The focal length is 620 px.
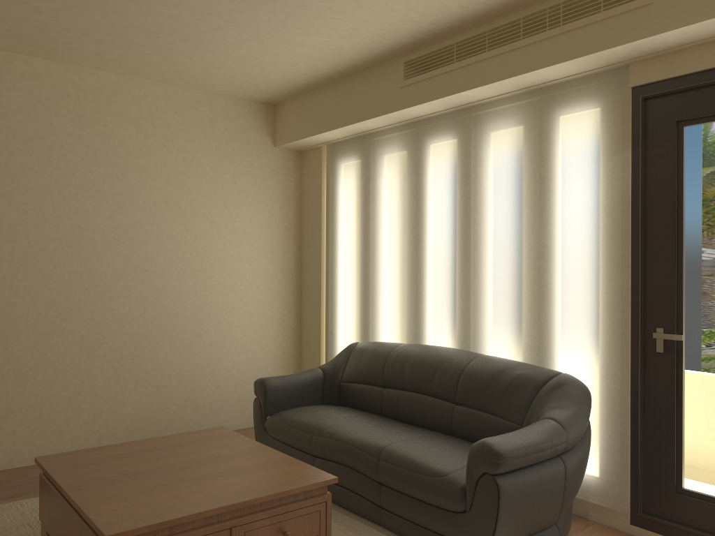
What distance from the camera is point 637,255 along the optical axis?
11.1 feet

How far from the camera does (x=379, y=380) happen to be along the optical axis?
4.39 meters

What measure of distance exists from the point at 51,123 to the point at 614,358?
4215 millimetres

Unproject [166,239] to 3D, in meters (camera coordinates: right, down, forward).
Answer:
(-1.60, -0.24, 5.18)

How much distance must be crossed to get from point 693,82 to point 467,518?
8.09 feet

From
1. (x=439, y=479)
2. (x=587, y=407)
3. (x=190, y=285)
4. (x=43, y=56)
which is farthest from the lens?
(x=190, y=285)

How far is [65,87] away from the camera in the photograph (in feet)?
15.4

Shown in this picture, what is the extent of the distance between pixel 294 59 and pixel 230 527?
330 cm

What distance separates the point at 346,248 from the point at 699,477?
3.15 metres

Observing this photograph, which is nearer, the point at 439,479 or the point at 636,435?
the point at 439,479

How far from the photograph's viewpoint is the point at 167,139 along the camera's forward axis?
5187mm

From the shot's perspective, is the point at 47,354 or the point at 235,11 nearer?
the point at 235,11

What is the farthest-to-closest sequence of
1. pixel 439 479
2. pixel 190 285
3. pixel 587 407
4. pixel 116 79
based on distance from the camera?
pixel 190 285
pixel 116 79
pixel 587 407
pixel 439 479

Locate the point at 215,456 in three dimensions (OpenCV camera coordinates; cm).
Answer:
(-73, 97, 319)

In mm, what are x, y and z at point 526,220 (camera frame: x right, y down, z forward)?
(1078, -300, 3942)

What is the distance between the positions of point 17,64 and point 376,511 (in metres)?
3.97

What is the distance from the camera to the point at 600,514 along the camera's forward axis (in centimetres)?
355

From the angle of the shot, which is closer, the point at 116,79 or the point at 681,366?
the point at 681,366

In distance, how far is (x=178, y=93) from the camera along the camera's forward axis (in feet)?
17.2

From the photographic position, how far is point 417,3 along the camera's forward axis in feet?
11.8

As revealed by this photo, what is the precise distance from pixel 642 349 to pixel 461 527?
1377 millimetres

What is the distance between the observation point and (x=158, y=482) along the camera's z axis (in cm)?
279

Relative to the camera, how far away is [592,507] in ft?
11.8
